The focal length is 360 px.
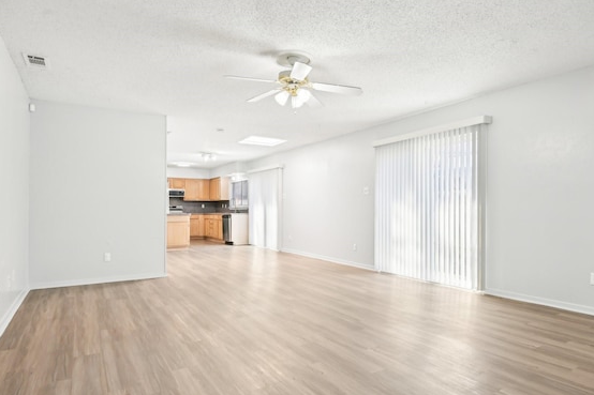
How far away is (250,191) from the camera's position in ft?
35.4

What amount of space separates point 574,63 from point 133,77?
15.4 feet

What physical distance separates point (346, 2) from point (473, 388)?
2.69 meters

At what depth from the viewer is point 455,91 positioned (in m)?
4.54

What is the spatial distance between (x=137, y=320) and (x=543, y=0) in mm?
4293

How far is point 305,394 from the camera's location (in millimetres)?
2043

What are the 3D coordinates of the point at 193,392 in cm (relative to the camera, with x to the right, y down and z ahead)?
(-60, 114, 208)

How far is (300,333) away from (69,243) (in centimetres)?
383

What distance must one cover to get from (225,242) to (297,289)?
6900 mm

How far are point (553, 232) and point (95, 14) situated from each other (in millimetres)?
4858

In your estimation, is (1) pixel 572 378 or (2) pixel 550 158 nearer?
(1) pixel 572 378

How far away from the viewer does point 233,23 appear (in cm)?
293

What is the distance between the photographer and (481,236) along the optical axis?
4582mm

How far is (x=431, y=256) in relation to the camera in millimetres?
5233

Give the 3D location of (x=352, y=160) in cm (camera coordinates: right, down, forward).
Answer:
(108, -72, 698)

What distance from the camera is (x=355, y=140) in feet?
22.7

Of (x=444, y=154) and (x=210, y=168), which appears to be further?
(x=210, y=168)

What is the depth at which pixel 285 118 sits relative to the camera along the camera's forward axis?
235 inches

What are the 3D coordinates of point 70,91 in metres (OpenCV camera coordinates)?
(-2.87, -1.34, 4.66)

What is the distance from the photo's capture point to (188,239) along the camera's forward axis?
957cm

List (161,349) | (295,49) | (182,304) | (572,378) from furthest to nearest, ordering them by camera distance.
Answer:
(182,304), (295,49), (161,349), (572,378)

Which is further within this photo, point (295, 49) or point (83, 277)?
point (83, 277)

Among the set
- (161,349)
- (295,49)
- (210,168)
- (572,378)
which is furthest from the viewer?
(210,168)
